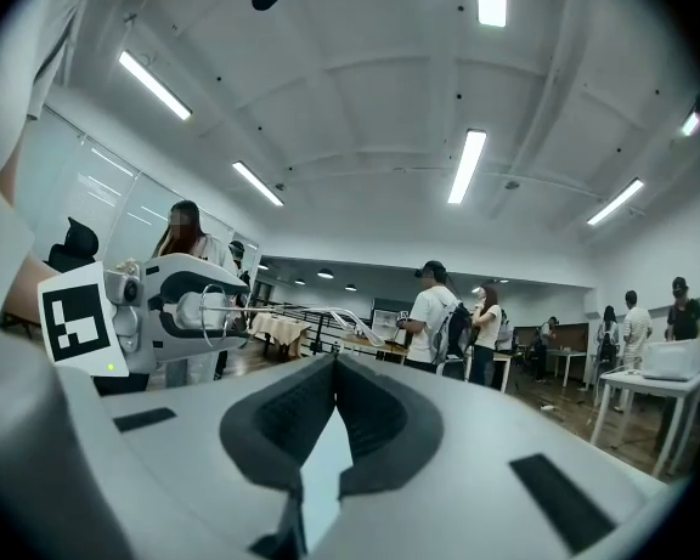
- Can you tell if the spot at pixel (203, 289) is closer to the camera than the spot at pixel (226, 116)? (yes/no)
- yes
- How far apart are the spot at pixel (338, 157) and the spot at pixel (203, 289) in real space, point to point?
- Just about 3.65m.
- What is the true 3D distance from the spot at pixel (226, 116) to the spot at pixel (425, 211)?
- It's about 4.46m.
- Is the spot at pixel (466, 222) less than 1.5m from the camera? (yes/no)
- no
- Measure how far the spot at pixel (466, 222) and the spot at pixel (306, 109) are from each other.
- roughly 3.80m
- Estimate depth: the spot at pixel (259, 249).
- Depth: 5.07m.
- Give the depth of the spot at pixel (425, 211) relative to the camera.
- I'd estimate 3.93m.
- How far is the spot at pixel (338, 157) from me, looking through this camera?
- 3.00m.
